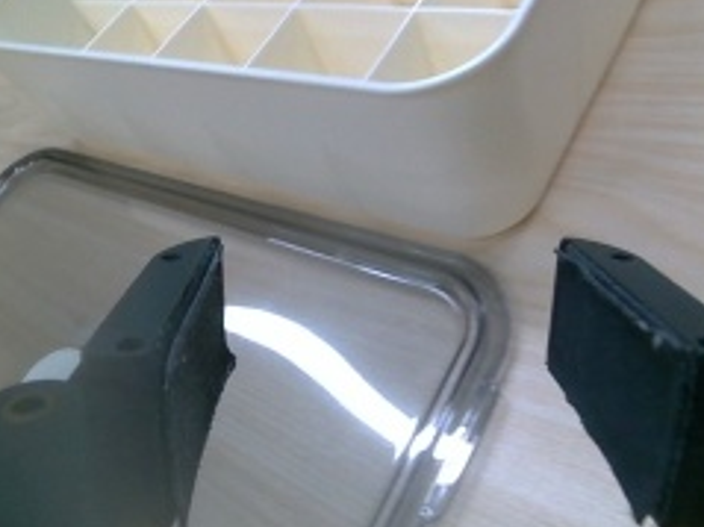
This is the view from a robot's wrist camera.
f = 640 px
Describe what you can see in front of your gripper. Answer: A cream-coloured container divided into compartments sits on a pale wood-grain surface at the top of the view. In front of it lies a clear, see-through plastic piece with rounded corners that looks like a lid, with a bright reflection on it. My two dark gripper fingers are visible at the left and right.
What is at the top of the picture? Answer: A cream container with compartments
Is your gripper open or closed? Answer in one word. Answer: Open
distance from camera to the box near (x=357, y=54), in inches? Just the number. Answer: 10.0
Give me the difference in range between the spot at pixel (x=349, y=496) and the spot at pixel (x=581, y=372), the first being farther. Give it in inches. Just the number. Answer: 3.5
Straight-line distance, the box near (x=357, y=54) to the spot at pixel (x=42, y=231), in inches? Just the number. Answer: 7.2
